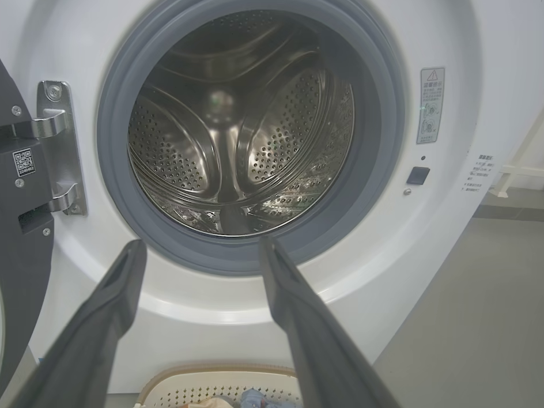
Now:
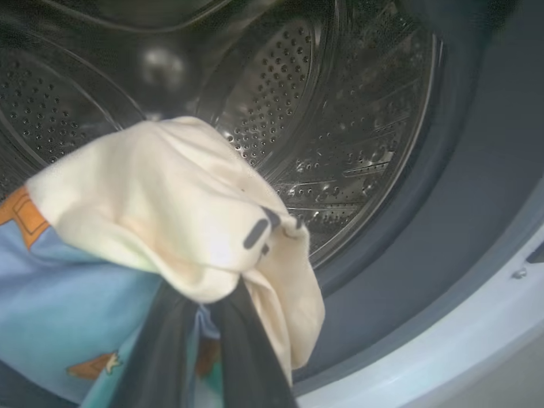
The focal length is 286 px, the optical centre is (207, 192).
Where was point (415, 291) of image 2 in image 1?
[352, 193]
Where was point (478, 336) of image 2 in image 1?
[404, 232]
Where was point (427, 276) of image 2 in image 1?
[356, 184]
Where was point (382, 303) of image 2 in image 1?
[340, 203]
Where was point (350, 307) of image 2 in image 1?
[327, 211]
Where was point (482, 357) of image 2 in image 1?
[407, 245]
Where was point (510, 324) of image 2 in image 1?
[420, 223]
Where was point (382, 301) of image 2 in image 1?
[340, 203]
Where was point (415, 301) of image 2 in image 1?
[352, 197]
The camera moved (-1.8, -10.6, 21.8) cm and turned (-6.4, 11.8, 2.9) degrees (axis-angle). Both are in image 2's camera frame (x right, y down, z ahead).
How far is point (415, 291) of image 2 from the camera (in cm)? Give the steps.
Same point in image 1: (352, 193)
Lens distortion: too large to triangulate
Estimated depth ~ 16.2 cm
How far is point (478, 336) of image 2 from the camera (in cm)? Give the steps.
Same point in image 1: (404, 232)
Lens distortion: too large to triangulate
Estimated depth ~ 19.1 cm
